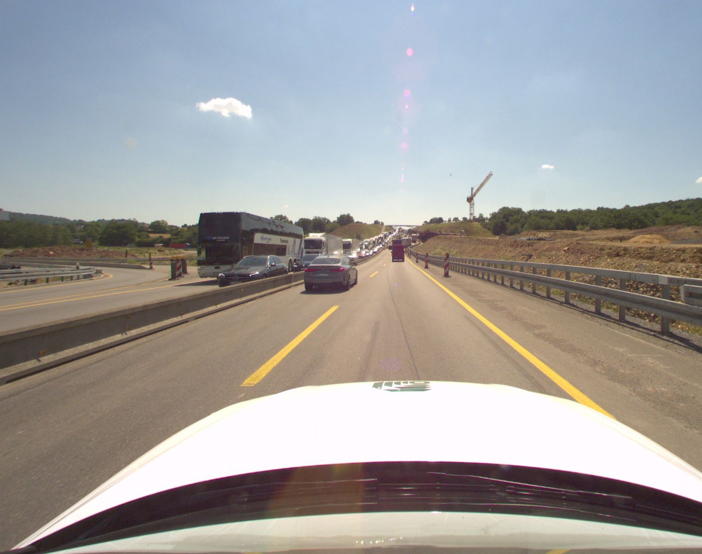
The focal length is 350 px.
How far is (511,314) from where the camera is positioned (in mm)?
8203

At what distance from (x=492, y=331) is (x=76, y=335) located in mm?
6737

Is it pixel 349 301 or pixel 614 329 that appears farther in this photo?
pixel 349 301

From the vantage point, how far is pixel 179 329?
7.88 metres

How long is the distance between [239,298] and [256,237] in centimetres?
1173

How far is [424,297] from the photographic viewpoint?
11.7 meters

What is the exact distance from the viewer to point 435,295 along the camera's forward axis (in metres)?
12.5

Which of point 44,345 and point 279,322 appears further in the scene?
point 279,322

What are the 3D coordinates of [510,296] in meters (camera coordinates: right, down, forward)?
(5.56, 0.69, 11.70)

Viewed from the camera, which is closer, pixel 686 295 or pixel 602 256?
pixel 686 295

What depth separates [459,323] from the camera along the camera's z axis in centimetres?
740

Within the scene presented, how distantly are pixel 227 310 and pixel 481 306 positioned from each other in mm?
7041

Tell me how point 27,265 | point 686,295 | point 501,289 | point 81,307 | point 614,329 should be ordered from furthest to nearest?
point 27,265 → point 501,289 → point 81,307 → point 614,329 → point 686,295

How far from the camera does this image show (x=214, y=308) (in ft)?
32.0

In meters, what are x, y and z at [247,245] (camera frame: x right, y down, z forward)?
(-5.80, -1.84, 21.12)

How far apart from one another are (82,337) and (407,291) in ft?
32.3

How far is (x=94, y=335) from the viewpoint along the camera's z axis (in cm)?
619

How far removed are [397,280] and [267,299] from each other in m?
9.04

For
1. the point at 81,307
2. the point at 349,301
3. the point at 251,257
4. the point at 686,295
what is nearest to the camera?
the point at 686,295

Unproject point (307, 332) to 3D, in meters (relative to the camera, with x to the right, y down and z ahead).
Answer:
(-0.79, 1.03, 7.07)

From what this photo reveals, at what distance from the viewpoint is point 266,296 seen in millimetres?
13356

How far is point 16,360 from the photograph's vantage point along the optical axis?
199 inches

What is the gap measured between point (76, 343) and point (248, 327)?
2.73m
